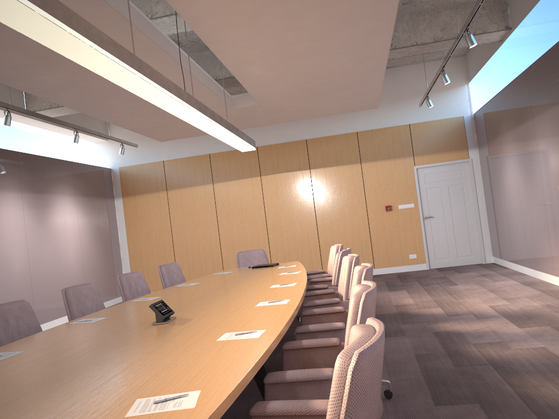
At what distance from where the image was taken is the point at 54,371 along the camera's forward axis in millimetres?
2313

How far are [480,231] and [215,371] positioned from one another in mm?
8942

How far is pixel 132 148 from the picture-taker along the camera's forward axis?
36.2 ft

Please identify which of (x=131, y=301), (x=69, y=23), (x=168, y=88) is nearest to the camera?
(x=69, y=23)

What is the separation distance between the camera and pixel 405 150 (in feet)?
33.0

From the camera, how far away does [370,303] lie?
2.30 m

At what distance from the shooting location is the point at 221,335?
2654mm

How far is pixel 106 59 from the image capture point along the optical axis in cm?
283

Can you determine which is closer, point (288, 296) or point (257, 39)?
point (288, 296)

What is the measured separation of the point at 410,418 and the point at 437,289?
4.76m

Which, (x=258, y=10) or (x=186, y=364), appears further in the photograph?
(x=258, y=10)

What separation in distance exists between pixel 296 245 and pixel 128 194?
4.03m

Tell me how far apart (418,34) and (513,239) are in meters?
3.82

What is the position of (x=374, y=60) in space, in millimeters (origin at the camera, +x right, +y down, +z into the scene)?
(1122, -1763, 5736)

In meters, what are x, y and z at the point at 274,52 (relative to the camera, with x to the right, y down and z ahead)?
(-0.05, -1.64, 5.04)

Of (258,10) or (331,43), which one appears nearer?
(258,10)

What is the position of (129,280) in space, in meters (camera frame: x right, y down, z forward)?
(-1.75, 0.82, 5.65)

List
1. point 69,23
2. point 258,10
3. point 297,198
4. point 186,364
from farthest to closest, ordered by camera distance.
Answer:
point 297,198 > point 258,10 > point 69,23 > point 186,364

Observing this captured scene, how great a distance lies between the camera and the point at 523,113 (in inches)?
279

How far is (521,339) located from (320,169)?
21.1ft

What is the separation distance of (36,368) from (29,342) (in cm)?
86

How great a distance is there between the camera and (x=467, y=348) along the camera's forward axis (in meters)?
4.33

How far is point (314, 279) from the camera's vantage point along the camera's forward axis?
222 inches
